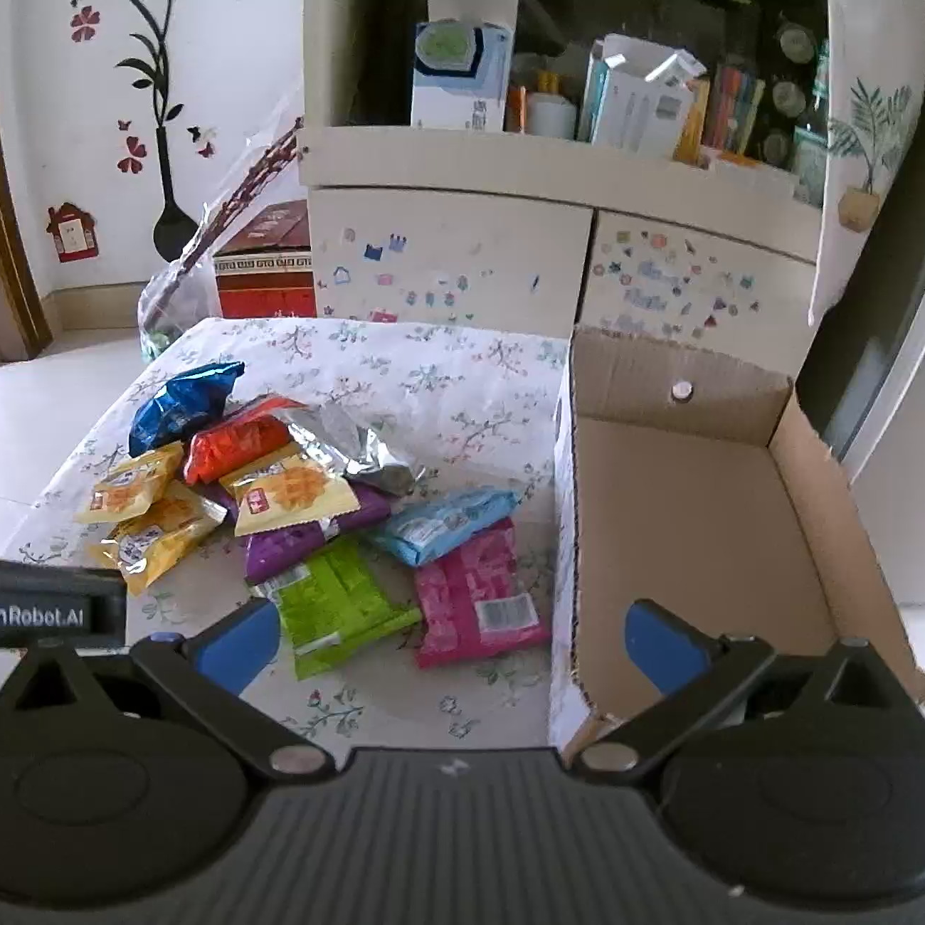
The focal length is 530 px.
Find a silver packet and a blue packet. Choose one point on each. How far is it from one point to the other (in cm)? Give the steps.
Silver packet: at (346, 447), depth: about 28.9 cm
Blue packet: at (188, 403), depth: about 34.7 cm
Gap in the image plane: about 13.7 cm
Depth gap = 34.7 - 28.9 = 5.8 cm
Total distance = sqrt(gap in the image plane^2 + depth gap^2) = sqrt(13.7^2 + 5.8^2) = 14.9 cm
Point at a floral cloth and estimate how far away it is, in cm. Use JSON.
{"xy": [469, 399], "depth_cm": 43.3}
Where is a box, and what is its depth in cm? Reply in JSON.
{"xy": [461, 62], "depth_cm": 35.4}
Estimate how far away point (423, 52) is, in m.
0.350
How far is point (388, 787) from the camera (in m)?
0.051
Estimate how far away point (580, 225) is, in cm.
43.0
